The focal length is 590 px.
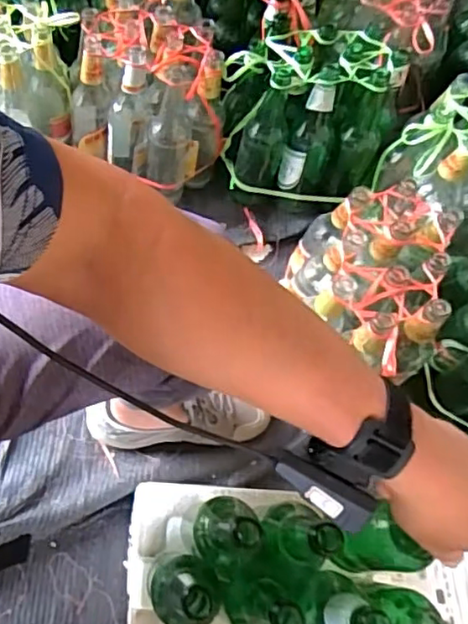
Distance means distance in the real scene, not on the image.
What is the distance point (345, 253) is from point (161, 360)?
471 millimetres

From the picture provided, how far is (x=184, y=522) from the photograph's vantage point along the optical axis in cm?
75.2

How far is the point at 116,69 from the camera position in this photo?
36.31 inches

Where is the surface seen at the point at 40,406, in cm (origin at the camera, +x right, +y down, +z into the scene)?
(-16.0, 7.5, 45.7)

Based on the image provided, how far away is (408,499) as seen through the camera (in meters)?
0.430

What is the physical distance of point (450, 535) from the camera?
45.9cm

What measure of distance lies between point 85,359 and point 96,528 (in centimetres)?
51.1

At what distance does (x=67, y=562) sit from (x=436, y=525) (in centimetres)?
57.3

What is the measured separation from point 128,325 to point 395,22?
2.715 ft

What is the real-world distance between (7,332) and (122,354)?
0.088 metres

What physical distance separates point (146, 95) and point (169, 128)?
0.250 ft

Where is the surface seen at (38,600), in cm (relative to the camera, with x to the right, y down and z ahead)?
(-28.1, 39.9, 80.8)

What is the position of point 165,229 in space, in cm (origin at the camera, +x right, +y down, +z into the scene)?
(-4.2, -4.8, 33.1)

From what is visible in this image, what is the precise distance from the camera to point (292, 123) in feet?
3.105

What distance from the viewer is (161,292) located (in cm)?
34.4

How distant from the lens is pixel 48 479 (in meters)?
0.839

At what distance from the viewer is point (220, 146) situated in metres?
0.998

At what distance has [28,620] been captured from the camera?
0.796 meters
